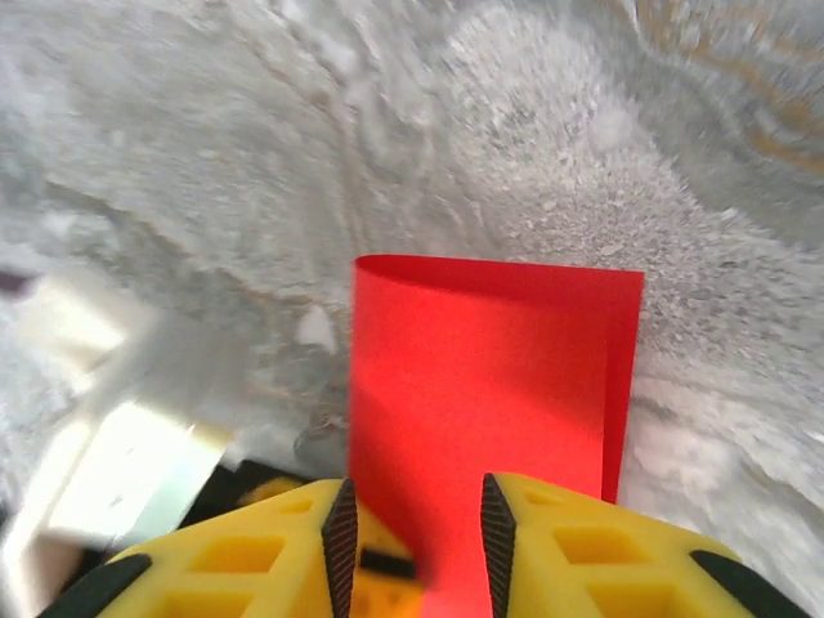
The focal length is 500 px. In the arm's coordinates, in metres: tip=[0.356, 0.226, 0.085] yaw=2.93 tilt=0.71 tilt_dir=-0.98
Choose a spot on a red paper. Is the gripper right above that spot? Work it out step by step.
Red paper: pixel (493, 366)
Going straight down, the gripper lands at: (519, 442)
Gap right in the picture: about -0.005 m
Gap up in the picture: about 0.022 m
Picture right, in the arm's axes = (cos(yaw), sin(yaw)) = (cos(2.93), sin(2.93)) = (-0.978, 0.210)
Picture up, in the arm's axes = (-sin(yaw), cos(yaw)) = (-0.210, -0.978)
Move = gap right * picture right + gap up * picture up = -0.005 * (-0.978, 0.210) + 0.022 * (-0.210, -0.978) = (0.000, -0.023) m
Target = tip + move = (0.356, 0.226) + (0.000, -0.023) = (0.356, 0.203) m
Distance to move = sqrt(0.000^2 + (-0.023)^2) = 0.023 m
Lined up (within 0.02 m)? 0.023 >= 0.02, so no
